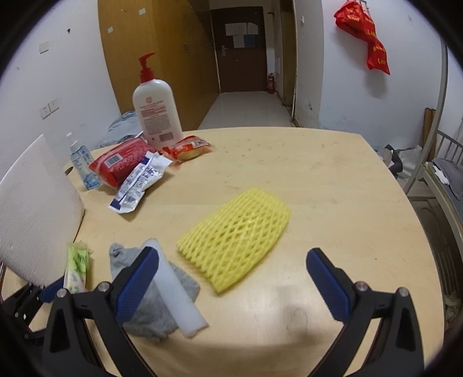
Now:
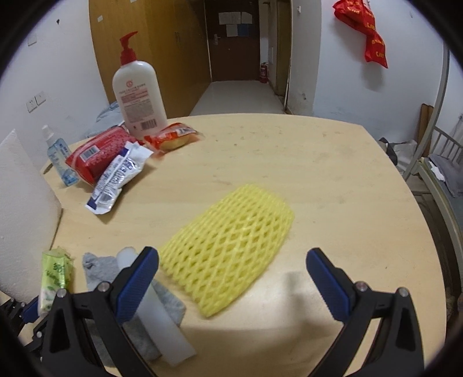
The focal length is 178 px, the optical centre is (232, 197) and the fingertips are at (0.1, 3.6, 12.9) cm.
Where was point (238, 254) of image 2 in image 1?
[244, 240]
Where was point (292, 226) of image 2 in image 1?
[289, 221]
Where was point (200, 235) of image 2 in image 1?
[214, 226]
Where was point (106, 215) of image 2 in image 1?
[130, 214]
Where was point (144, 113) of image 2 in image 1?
[162, 127]
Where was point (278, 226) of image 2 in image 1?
[276, 220]
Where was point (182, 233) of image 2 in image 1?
[199, 225]
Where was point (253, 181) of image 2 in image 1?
[258, 186]
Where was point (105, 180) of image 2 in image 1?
[129, 184]
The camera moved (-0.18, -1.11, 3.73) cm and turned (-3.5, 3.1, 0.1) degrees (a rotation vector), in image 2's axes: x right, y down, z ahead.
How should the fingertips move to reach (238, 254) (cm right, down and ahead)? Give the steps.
In image 1: (244, 240)
Lens distortion: small
Without the rotation = (244, 240) rotated by (3.5, -3.1, -0.1) degrees = (234, 229)
Disparity in y = 229 - 254 = -25 px
Pixels from centre = 229 - 197 = 32 px
Depth = (focal length * move down - pixels from centre * move ahead) / disparity = (178 * (-1.11) - 32 * 3.73) / (-25) = (-197.58 - 119.36) / (-25) = -316.94 / (-25) = 12.7 cm
Right of the camera ~ 0.5 cm
Down from the camera ~ 4.2 cm
From the fingertips = (right, down, depth) - fingertips = (0.5, 4.2, 12.7) - (0.1, 3.6, 12.9) = (0.4, 0.6, -0.2) cm
Would the fingertips close on that exact spot? yes
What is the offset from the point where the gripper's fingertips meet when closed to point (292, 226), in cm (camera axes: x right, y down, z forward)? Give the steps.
In image 1: (289, 221)
Lens distortion: small
Without the rotation = (289, 221) rotated by (3.5, -3.1, -0.1) degrees = (278, 210)
Disparity in y = 210 - 226 = -16 px
Pixels from centre = 210 - 197 = 13 px
Depth = (focal length * move down - pixels from centre * move ahead) / disparity = (178 * (-1.11) - 13 * 3.73) / (-16) = (-197.58 - 48.49) / (-16) = -246.07 / (-16) = 15.4 cm
Right of the camera ~ 5.5 cm
Down from the camera ~ 2.6 cm
From the fingertips = (right, down, depth) - fingertips = (5.5, 2.6, 15.4) - (0.1, 3.6, 12.9) = (5.4, -1.0, 2.5) cm
Would the fingertips close on that exact spot? no
